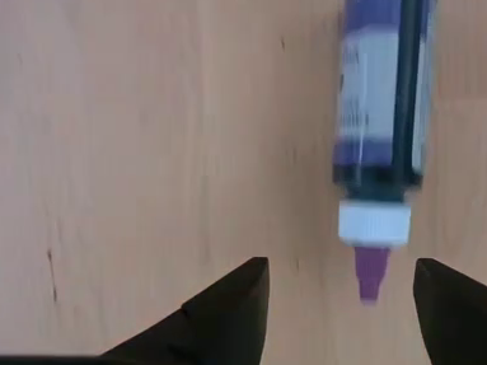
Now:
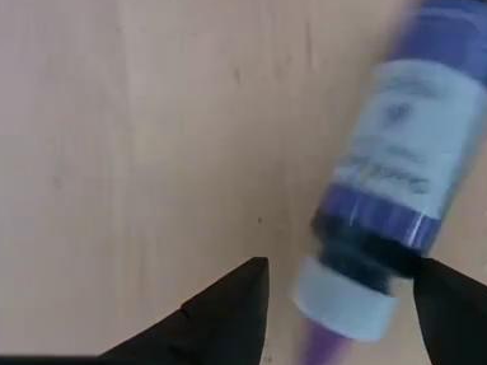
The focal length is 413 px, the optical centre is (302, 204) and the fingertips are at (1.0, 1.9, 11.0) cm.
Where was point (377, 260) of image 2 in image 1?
[389, 183]
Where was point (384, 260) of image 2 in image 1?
[394, 181]
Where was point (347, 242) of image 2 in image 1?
[363, 179]
